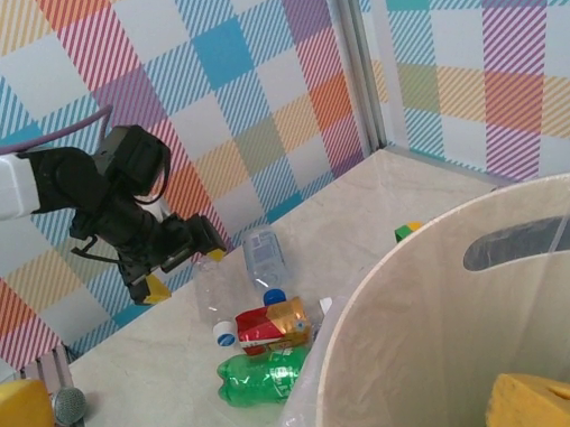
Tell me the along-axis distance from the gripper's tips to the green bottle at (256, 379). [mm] Estimated 316 millimetres.
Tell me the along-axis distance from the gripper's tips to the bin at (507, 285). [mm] Estimated 168 millimetres.
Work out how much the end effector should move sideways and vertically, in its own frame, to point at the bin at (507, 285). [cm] The in-plane displacement from the gripper axis to the bin at (507, 285) amounts to 15.4 centimetres right and 7.8 centimetres down.
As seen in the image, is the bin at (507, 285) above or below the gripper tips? In the image, the bin at (507, 285) is above the gripper tips.
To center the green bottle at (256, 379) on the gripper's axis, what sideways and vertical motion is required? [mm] Move the gripper 9 millimetres left and 302 millimetres down.
